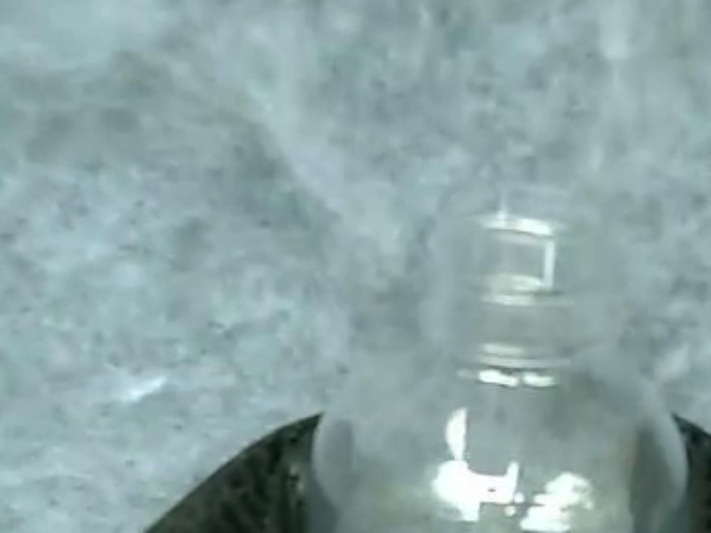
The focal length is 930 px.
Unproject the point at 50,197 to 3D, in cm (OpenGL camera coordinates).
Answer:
(-3.6, 0.8, -11.7)

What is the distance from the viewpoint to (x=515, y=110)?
10.5cm

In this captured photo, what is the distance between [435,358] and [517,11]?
4.1 centimetres

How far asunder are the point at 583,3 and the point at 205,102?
0.04m

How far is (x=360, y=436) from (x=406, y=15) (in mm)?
49

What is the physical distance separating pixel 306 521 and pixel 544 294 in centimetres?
3.9

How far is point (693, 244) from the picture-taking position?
0.11m

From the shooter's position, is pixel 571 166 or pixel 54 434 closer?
pixel 571 166

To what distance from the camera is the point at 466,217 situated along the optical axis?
0.11 m

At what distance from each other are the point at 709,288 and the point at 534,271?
0.90 inches

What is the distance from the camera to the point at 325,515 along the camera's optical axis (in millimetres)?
110

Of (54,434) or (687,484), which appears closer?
(687,484)

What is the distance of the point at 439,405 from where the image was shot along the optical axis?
10.9 cm

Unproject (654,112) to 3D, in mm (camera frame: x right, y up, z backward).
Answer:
(34, 18, -103)

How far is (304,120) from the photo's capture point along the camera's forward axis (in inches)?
4.31

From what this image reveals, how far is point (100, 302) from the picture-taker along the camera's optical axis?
12.2 cm

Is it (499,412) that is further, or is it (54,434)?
(54,434)

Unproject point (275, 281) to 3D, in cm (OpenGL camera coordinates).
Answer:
(-1.0, -0.2, -11.8)

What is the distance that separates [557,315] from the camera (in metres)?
0.11

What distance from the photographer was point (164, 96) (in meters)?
0.11
